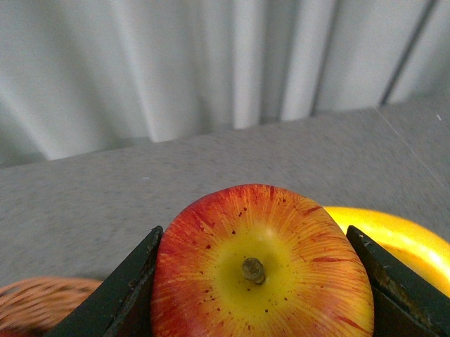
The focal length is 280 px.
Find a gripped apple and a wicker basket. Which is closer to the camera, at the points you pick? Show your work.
Gripped apple: at (255, 261), depth ≈ 7.5 cm
Wicker basket: at (35, 303), depth ≈ 19.1 cm
Compare the depths: 7.5 < 19.1
Answer: gripped apple
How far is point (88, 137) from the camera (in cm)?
38.4
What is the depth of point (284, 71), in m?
0.378
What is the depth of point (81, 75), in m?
0.328
